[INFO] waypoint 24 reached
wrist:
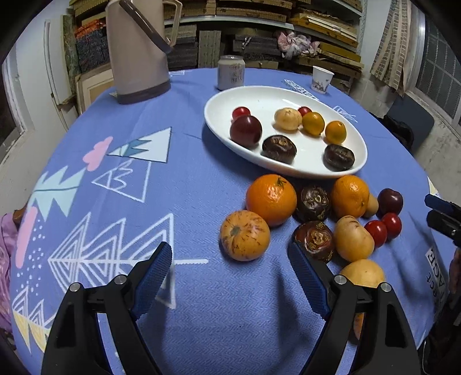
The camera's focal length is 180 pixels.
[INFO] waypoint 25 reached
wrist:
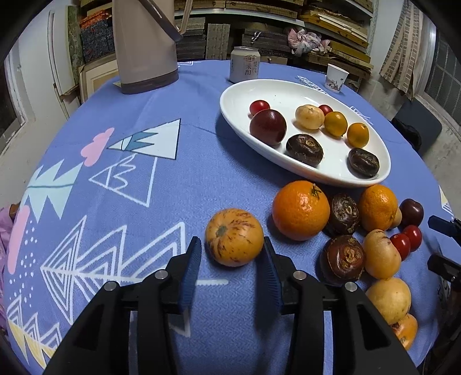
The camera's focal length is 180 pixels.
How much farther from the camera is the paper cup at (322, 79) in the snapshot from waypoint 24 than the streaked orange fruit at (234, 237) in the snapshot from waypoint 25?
12.2 inches
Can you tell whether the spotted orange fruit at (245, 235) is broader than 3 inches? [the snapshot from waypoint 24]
no
